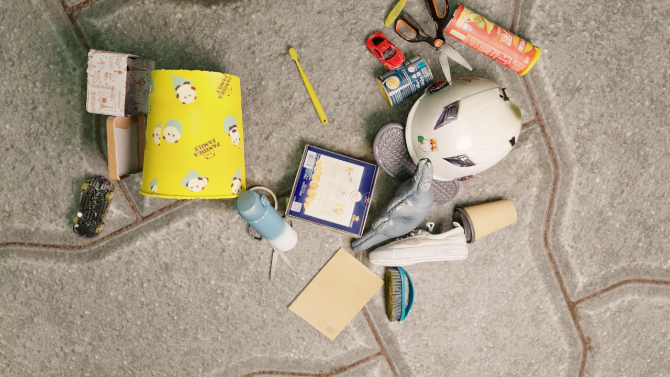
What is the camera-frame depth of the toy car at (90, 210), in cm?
114.6
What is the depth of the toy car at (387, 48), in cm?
107.8
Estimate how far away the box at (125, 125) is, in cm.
104.0
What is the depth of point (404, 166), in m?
1.094
